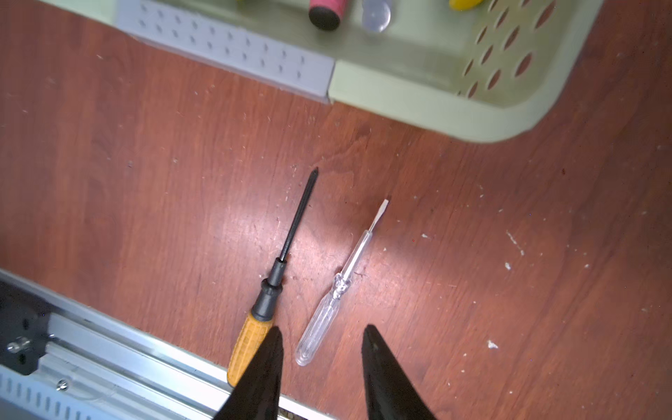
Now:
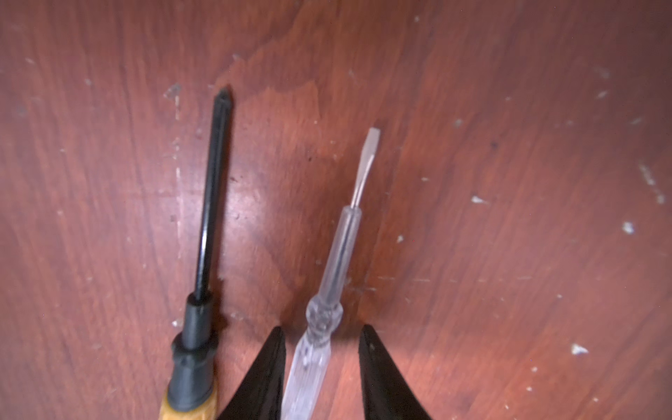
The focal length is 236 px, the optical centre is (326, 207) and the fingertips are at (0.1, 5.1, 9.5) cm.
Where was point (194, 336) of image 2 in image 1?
[276, 279]
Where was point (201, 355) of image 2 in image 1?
[275, 290]
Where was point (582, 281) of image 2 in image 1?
[487, 295]
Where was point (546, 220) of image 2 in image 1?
[461, 253]
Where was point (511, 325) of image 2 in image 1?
[447, 317]
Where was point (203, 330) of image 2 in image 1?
[279, 278]
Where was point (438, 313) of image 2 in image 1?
[403, 299]
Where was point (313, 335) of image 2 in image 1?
[333, 295]
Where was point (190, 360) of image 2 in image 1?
[270, 291]
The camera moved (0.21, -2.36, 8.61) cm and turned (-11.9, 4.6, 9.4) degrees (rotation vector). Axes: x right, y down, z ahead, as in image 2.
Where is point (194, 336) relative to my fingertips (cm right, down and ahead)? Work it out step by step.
Same point in image 1: (276, 279)
Lens distortion: small
Without the rotation = (276, 279) rotated by (11.9, -4.6, -9.4) degrees = (267, 237)
Parallax in y = 237 - 336 = -99 px
Pixels from centre = 237 - 207 = 30 px
Depth = (focal length * move down - pixels from centre * move ahead) / parallax = (236 * (-2.36) - 30 * 8.61) / (-99) = (-556.96 - 258.3) / (-99) = -815.26 / (-99) = 8.2 cm
Right of the camera: about -4.6 cm
Down from the camera: about 4.2 cm
From the fingertips = (right, down, depth) - fingertips = (-4.6, 4.2, 8.2) - (0.1, 5.1, 9.5) = (-4.7, -0.9, -1.3) cm
Would closing now pinch that exact spot? maybe
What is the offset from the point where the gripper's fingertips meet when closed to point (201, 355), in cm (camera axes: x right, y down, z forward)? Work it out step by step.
Same point in image 1: (275, 290)
Lens distortion: small
Without the rotation = (275, 290) rotated by (11.9, -4.6, -9.4) degrees = (268, 247)
Parallax in y = 247 - 355 = -108 px
Pixels from centre = 247 - 207 = 40 px
Depth = (focal length * move down - pixels from centre * move ahead) / parallax = (236 * (-2.36) - 40 * 8.61) / (-108) = (-556.96 - 344.4) / (-108) = -901.36 / (-108) = 8.3 cm
Right of the camera: about -4.4 cm
Down from the camera: about 4.9 cm
From the fingertips = (right, down, depth) - fingertips = (-4.4, 4.9, 8.3) - (0.1, 5.1, 9.5) = (-4.5, -0.2, -1.2) cm
Would closing now pinch that exact spot? maybe
